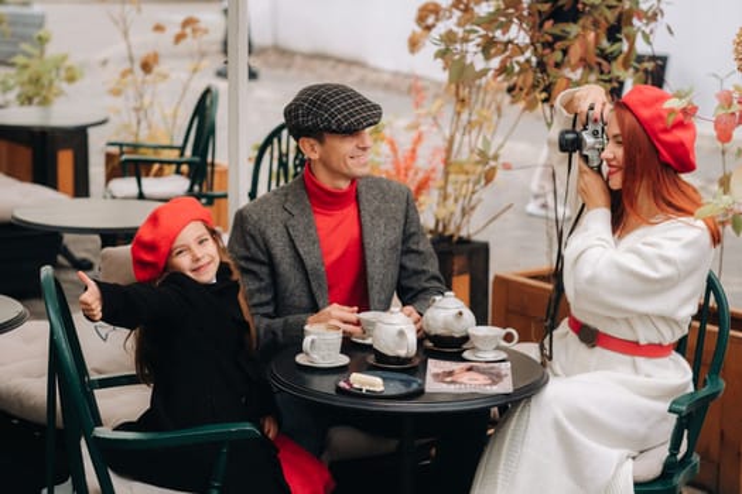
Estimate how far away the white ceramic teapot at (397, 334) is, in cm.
317.4
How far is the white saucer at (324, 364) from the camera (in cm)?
317.4
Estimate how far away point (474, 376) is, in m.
3.088
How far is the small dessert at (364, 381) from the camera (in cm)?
297.7
